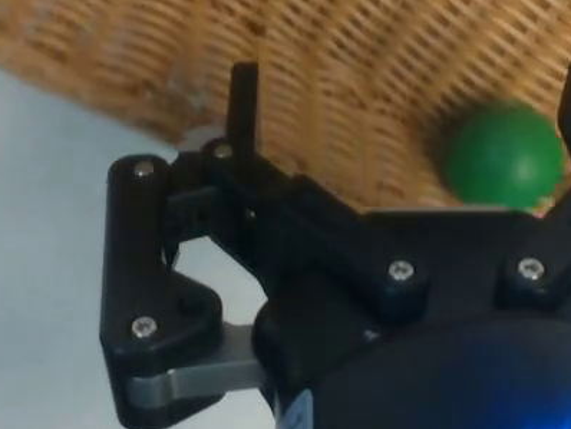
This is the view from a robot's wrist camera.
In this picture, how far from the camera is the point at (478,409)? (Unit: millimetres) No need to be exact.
Approximately 109mm.

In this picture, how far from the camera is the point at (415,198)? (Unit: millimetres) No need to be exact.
Approximately 327mm.

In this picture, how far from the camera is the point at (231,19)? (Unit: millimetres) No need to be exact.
Approximately 306mm.

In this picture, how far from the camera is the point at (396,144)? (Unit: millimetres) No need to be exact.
Approximately 332mm.

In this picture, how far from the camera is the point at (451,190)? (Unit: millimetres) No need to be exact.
Approximately 338mm.

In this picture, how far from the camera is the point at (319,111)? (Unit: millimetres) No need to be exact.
Approximately 315mm.

